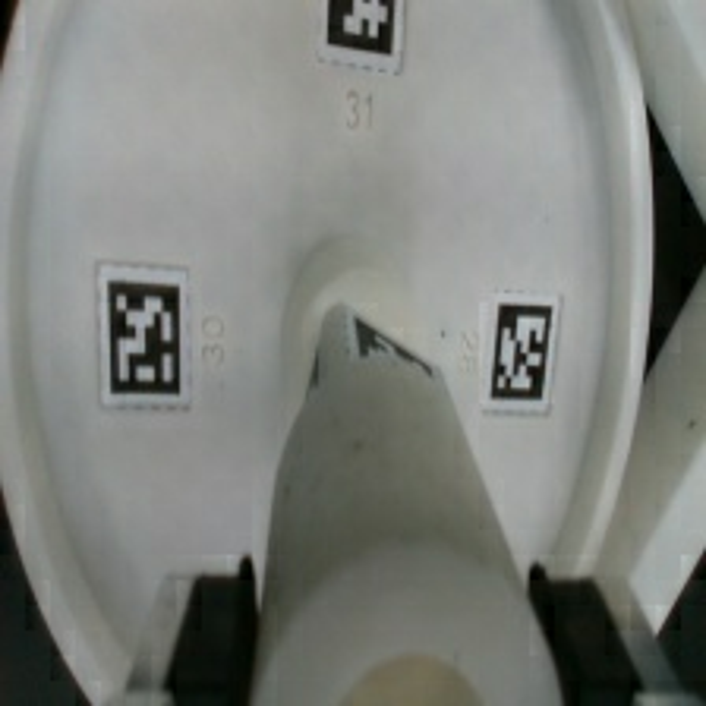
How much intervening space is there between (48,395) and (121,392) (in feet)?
0.065

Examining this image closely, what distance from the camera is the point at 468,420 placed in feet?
0.586

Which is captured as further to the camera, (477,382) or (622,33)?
(477,382)

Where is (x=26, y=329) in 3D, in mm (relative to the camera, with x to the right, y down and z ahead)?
(-94, -3, 142)

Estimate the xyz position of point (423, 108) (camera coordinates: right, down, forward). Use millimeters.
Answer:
(21, -42, 155)

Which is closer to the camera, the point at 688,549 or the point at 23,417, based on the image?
the point at 23,417

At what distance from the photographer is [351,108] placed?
15.1cm

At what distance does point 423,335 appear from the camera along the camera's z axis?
0.554ft

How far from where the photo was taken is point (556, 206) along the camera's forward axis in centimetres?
16.9

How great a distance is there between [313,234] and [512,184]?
0.067 meters

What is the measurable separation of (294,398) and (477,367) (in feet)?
0.211

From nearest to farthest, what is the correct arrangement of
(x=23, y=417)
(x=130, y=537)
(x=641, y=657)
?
(x=641, y=657) < (x=23, y=417) < (x=130, y=537)

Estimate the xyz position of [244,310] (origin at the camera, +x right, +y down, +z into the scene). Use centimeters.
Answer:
(-3.6, -0.6, 15.6)

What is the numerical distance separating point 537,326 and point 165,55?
0.130m

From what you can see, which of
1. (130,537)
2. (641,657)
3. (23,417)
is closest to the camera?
(641,657)

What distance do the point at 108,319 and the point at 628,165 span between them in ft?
0.536

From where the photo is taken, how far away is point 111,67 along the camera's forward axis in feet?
0.449

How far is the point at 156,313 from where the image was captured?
151 millimetres

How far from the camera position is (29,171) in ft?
0.447

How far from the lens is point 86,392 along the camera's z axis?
15.1 centimetres

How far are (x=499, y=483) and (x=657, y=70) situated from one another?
9.3 cm

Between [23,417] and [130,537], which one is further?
[130,537]

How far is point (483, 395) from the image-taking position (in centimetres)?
17.7
